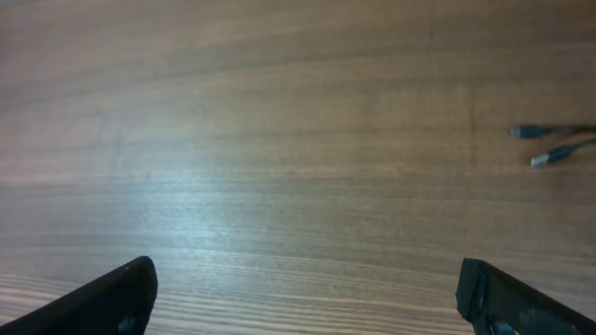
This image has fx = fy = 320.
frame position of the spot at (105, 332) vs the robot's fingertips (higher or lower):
lower
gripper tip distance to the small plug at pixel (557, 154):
301 mm
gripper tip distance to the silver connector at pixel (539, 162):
289 mm
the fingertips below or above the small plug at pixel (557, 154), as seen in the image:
below
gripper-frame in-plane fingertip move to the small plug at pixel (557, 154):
right: 224 mm, down: 48 mm
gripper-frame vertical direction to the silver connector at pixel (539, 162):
down
